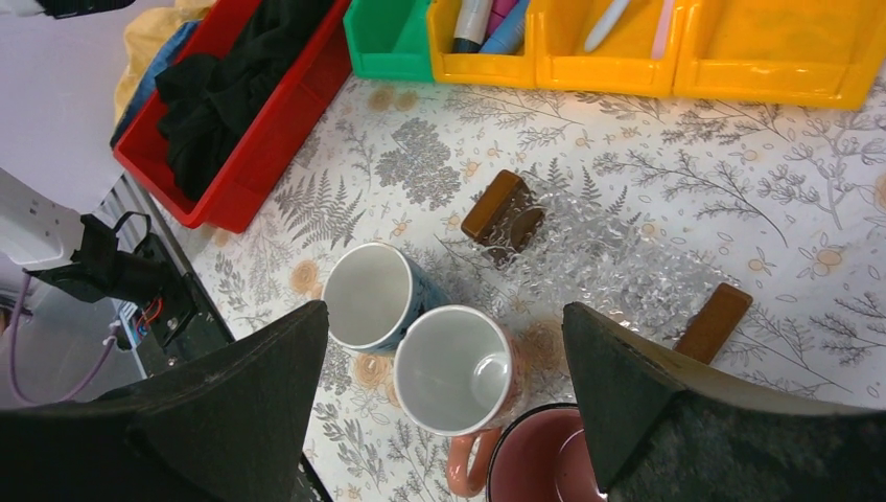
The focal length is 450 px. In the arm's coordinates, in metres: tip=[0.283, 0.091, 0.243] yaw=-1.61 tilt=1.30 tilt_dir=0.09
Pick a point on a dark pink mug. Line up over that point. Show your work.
Dark pink mug: at (539, 471)
Going straight down, the gripper lands at: (584, 388)
Gap right in the picture ≈ -0.029 m
Gap up in the picture ≈ -0.057 m
Picture right, in the arm's axes = (cos(yaw), sin(yaw)) = (cos(-1.61), sin(-1.61)) = (-0.039, -0.999)
Picture up, in the arm's axes = (-sin(yaw), cos(yaw)) = (0.999, -0.039)
Move = gap right * picture right + gap up * picture up = -0.029 * (-0.039, -0.999) + (-0.057) * (0.999, -0.039) = (-0.056, 0.031) m
New position = tip + move = (0.283, 0.091) + (-0.056, 0.031) = (0.227, 0.122) m
Length of the move = sqrt((-0.056)^2 + 0.031^2) = 0.064 m
Lined up already (within 0.02 m)? 0.064 >= 0.02, so no
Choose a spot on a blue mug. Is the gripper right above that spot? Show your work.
Blue mug: at (379, 292)
Going straight down, the gripper lands at: (584, 388)
Gap right in the picture ≈ -0.148 m
Gap up in the picture ≈ 0.080 m
Picture right, in the arm's axes = (cos(yaw), sin(yaw)) = (cos(-1.61), sin(-1.61)) = (-0.039, -0.999)
Picture up, in the arm's axes = (-sin(yaw), cos(yaw)) = (0.999, -0.039)
Move = gap right * picture right + gap up * picture up = -0.148 * (-0.039, -0.999) + 0.080 * (0.999, -0.039) = (0.086, 0.145) m
New position = tip + move = (0.283, 0.091) + (0.086, 0.145) = (0.369, 0.236) m
Length of the move = sqrt(0.086^2 + 0.145^2) = 0.169 m
Lined up (within 0.02 m)? 0.169 >= 0.02, so no
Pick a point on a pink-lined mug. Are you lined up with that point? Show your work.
Pink-lined mug: at (460, 363)
Going straight down, the gripper lands at: (584, 388)
Gap right in the picture ≈ -0.089 m
Gap up in the picture ≈ 0.021 m
Picture right, in the arm's axes = (cos(yaw), sin(yaw)) = (cos(-1.61), sin(-1.61)) = (-0.039, -0.999)
Picture up, in the arm's axes = (-sin(yaw), cos(yaw)) = (0.999, -0.039)
Move = gap right * picture right + gap up * picture up = -0.089 * (-0.039, -0.999) + 0.021 * (0.999, -0.039) = (0.024, 0.088) m
New position = tip + move = (0.283, 0.091) + (0.024, 0.088) = (0.307, 0.179) m
Length of the move = sqrt(0.024^2 + 0.088^2) = 0.091 m
Lined up (within 0.02 m)? 0.091 >= 0.02, so no
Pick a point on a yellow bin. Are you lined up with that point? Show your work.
Yellow bin: at (737, 46)
Going straight down, the gripper lands at: (584, 388)
Gap right in the picture ≈ 0.162 m
Gap up in the picture ≈ 0.273 m
Picture right, in the arm's axes = (cos(yaw), sin(yaw)) = (cos(-1.61), sin(-1.61)) = (-0.039, -0.999)
Picture up, in the arm's axes = (-sin(yaw), cos(yaw)) = (0.999, -0.039)
Move = gap right * picture right + gap up * picture up = 0.162 * (-0.039, -0.999) + 0.273 * (0.999, -0.039) = (0.266, -0.172) m
New position = tip + move = (0.283, 0.091) + (0.266, -0.172) = (0.549, -0.081) m
Length of the move = sqrt(0.266^2 + (-0.172)^2) = 0.317 m
Lined up (within 0.02 m)? 0.317 >= 0.02, so no
